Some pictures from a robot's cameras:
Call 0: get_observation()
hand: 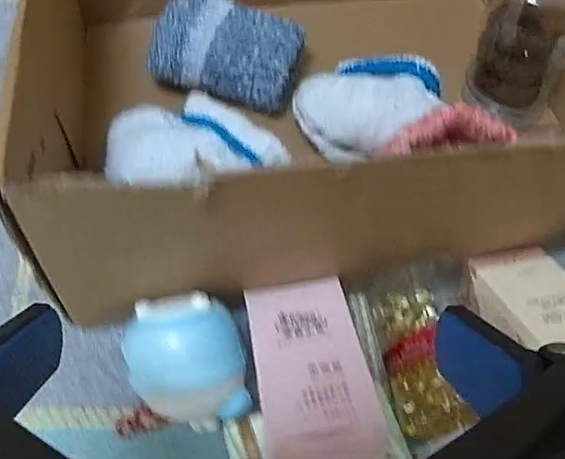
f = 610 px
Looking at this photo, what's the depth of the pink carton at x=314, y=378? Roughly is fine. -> 0.20m.
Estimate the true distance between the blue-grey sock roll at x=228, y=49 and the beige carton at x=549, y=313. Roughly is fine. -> 0.20m.
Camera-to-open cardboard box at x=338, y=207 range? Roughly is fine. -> 0.19m.
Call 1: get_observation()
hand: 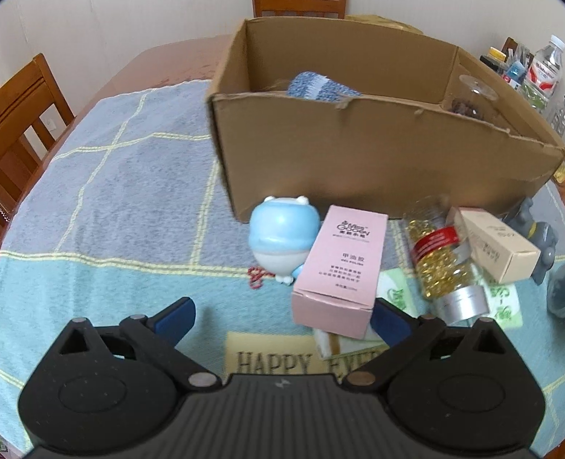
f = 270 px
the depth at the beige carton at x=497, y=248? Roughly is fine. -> 0.13m.
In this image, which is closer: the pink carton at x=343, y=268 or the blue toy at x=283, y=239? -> The pink carton.
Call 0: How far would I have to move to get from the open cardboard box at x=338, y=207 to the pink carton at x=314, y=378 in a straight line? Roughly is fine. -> 0.06m.
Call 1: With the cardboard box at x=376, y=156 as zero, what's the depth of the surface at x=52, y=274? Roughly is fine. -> 0.03m.
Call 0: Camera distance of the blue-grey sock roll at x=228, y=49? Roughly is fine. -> 0.31m.
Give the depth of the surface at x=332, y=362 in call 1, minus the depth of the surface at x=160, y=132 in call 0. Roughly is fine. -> -0.12m.
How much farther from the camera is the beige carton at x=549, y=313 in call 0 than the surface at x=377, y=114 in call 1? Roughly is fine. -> 0.10m.
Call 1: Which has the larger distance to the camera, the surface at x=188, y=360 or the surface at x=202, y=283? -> The surface at x=202, y=283.
